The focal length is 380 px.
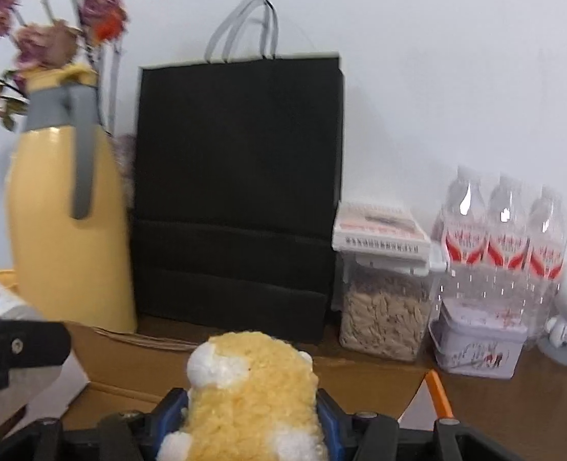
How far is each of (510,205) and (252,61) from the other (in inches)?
14.29

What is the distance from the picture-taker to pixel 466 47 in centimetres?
43.4

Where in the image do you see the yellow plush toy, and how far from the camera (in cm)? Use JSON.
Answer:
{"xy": [248, 413], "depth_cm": 9.6}

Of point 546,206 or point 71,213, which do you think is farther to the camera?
point 546,206

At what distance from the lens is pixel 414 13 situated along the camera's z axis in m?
0.440

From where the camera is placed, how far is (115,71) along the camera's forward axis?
54.0 centimetres

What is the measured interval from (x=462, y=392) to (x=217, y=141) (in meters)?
0.387

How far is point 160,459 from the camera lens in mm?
81

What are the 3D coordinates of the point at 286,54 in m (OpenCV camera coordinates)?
(0.008, -0.247, 0.490)

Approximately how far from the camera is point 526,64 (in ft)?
1.366

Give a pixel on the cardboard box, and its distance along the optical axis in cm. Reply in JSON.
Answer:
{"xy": [126, 363], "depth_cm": 29.6}

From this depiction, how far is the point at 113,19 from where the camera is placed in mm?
306

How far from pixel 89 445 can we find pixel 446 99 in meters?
0.522

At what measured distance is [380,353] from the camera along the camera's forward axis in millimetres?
407

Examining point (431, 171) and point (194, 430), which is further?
point (431, 171)

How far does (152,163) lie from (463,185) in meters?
0.390

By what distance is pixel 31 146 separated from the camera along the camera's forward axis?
319 mm

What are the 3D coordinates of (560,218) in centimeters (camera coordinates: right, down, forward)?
(37.2, -3.8, 41.6)

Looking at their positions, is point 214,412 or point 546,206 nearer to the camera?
point 214,412
